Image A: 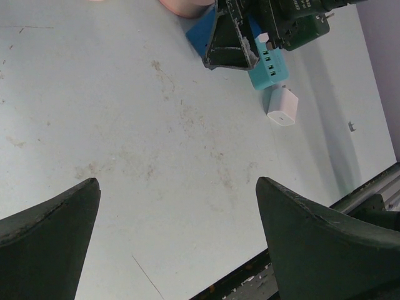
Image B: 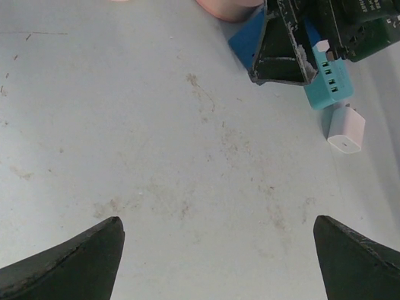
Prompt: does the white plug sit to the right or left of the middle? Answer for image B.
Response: Right

